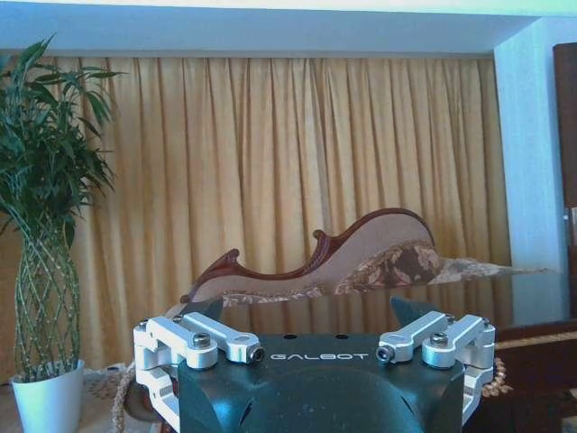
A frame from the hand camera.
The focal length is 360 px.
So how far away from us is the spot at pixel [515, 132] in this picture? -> about 258.7 cm
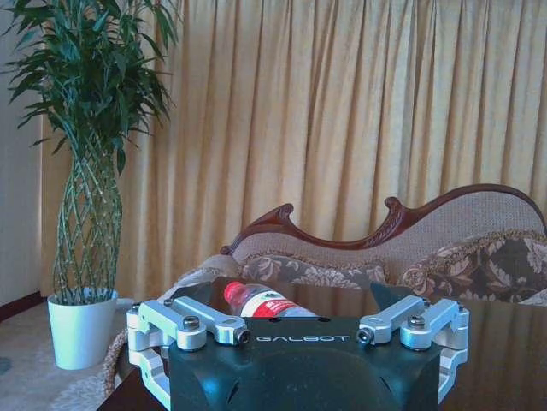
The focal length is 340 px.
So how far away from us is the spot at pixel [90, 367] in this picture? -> about 170.9 cm
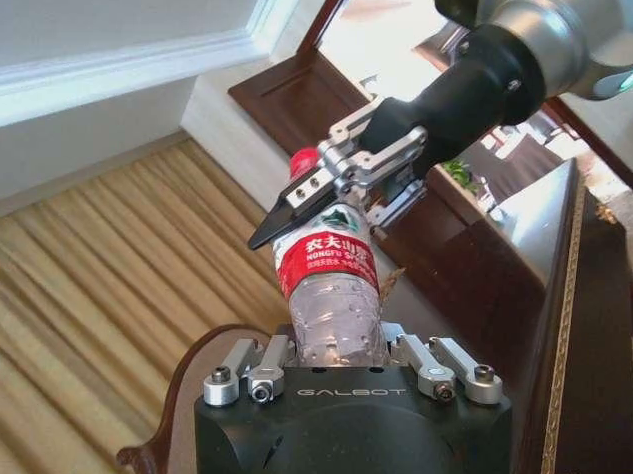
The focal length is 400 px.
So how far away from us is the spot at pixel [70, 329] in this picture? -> about 209.3 cm
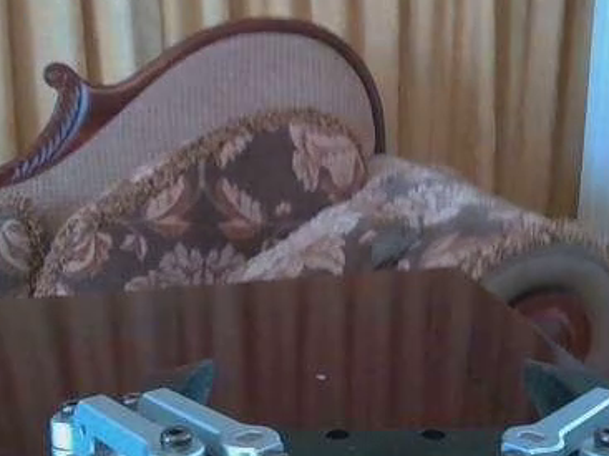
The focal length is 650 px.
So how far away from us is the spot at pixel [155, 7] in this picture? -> about 207.7 cm
